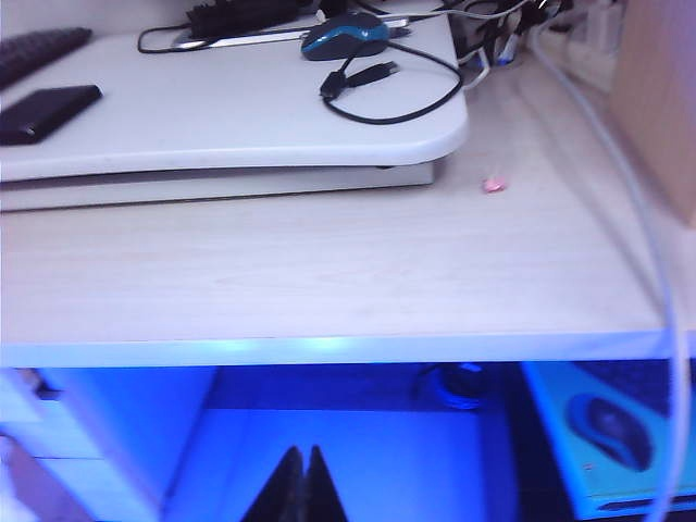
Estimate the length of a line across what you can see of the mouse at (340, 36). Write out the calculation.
Physical size ≈ 9.4 cm
Edge pixels: (303, 41), (389, 30)
Size in the image = √((389 - 303)² + (41 - 30)²) = 87 px
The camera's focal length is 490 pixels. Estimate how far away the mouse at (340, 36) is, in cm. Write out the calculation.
Distance from the camera = focal length · physical size / size in the image = 490 · 9.4 / 87 = 52.9 cm
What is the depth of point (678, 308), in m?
0.289
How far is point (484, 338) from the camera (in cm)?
28.9
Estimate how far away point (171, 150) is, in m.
0.410
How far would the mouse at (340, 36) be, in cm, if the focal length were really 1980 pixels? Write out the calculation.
Distance from the camera = focal length · physical size / size in the image = 1980 · 9.4 / 87 = 213.9 cm
